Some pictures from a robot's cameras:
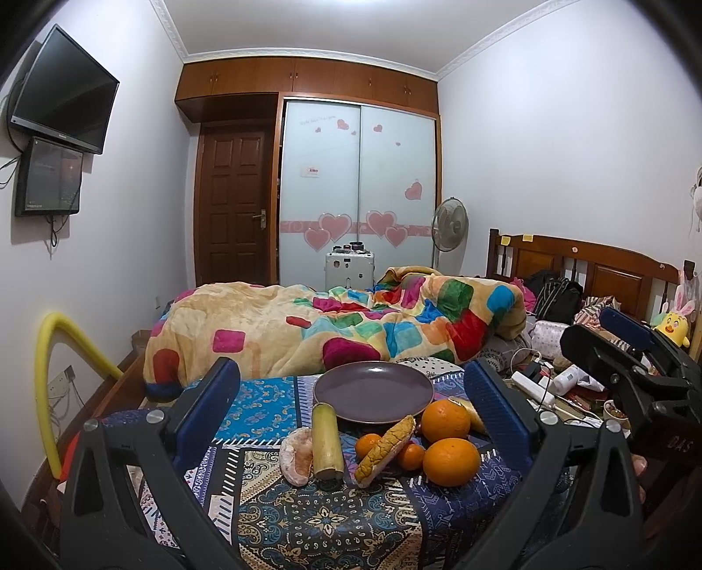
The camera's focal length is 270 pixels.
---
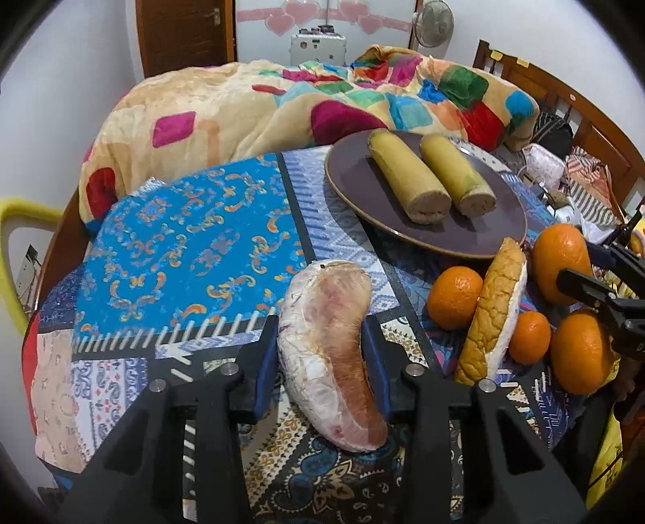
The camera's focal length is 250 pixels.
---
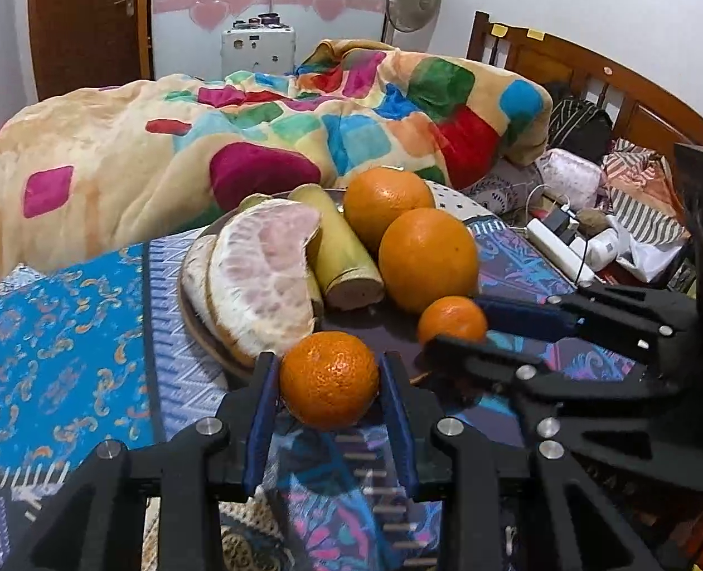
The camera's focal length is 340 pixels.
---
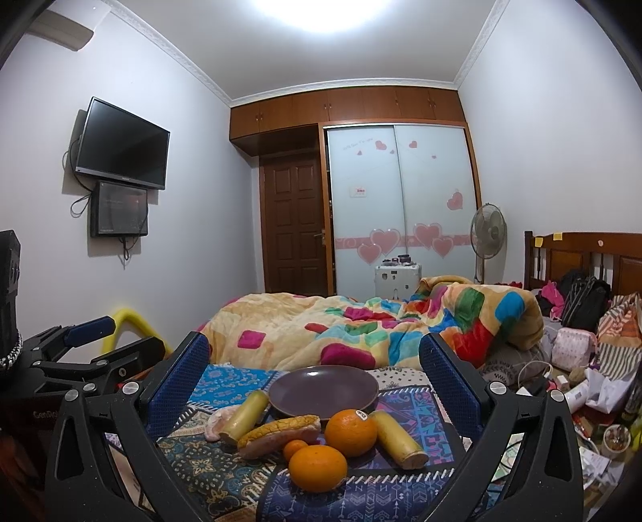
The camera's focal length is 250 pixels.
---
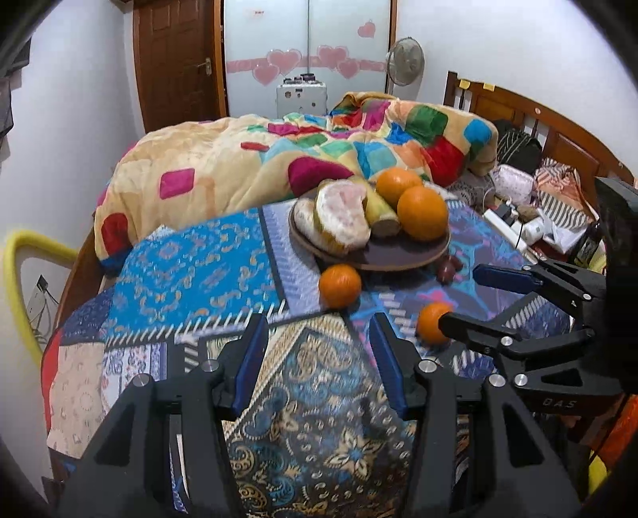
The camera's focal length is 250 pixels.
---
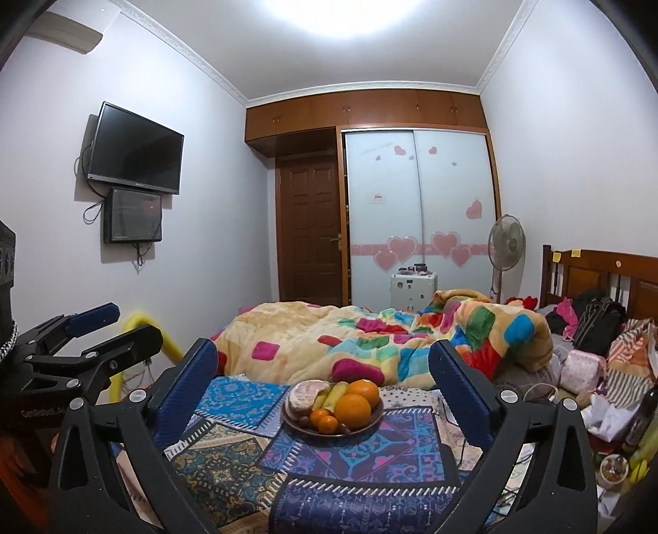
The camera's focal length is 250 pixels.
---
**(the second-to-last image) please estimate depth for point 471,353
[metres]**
0.17 m.

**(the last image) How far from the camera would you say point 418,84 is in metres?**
1.94 m.

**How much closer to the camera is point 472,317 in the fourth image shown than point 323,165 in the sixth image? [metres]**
2.23 m.

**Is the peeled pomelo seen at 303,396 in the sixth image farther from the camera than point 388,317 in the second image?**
Yes.

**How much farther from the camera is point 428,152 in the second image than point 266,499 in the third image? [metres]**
0.06 m.

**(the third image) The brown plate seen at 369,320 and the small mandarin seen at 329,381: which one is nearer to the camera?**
The small mandarin.

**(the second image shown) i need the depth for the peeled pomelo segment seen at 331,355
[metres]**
0.10 m.

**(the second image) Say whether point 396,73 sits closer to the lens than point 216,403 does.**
No.

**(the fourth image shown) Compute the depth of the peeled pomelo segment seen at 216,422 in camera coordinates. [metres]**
0.30 m.

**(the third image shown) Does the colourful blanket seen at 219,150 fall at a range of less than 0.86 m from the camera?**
Yes.

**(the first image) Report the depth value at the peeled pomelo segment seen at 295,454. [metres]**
0.26 m.

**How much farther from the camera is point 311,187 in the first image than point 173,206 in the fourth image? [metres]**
0.57 m.

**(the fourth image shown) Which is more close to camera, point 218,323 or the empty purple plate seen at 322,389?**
The empty purple plate seen at 322,389.

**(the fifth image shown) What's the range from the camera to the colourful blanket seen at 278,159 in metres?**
0.49 m.

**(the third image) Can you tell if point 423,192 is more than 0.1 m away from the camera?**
Yes.

